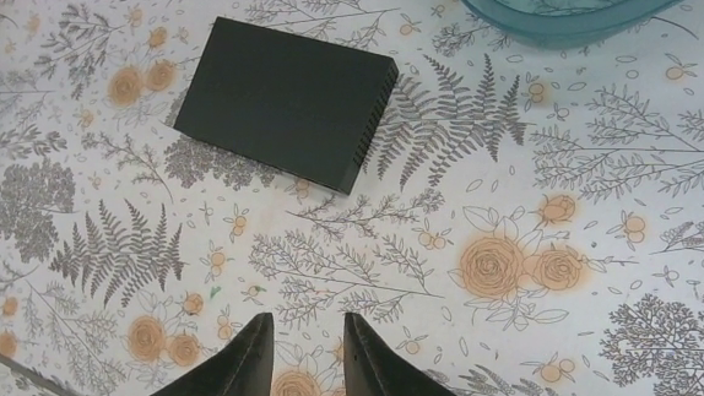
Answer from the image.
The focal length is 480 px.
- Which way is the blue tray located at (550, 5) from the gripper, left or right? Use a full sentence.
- To bring the tool in line with the blue tray, nudge it right.
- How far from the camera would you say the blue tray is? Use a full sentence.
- In camera coordinates, the blue tray has a depth of 326 mm.
